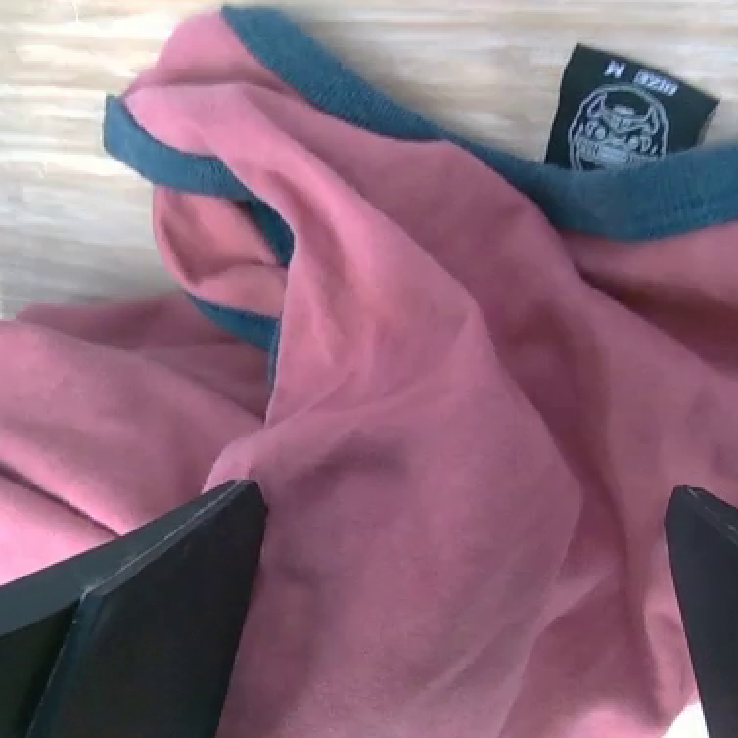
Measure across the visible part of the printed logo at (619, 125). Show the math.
Actual size: about 2.4 cm
Edges: (571, 129), (668, 122)
Size in the image = sqrt((668 - 571)^2 + (129 - 122)^2) = 97 px
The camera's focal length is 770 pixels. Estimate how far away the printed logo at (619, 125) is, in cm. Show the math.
Depth = focal length * actual size / size in the image = 770 * 2.4 / 97 = 19.1 cm
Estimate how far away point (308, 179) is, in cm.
16.4
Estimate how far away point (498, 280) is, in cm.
17.4
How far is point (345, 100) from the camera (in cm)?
18.7
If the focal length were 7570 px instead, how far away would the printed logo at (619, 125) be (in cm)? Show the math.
Depth = focal length * actual size / size in the image = 7570 * 2.4 / 97 = 187.3 cm
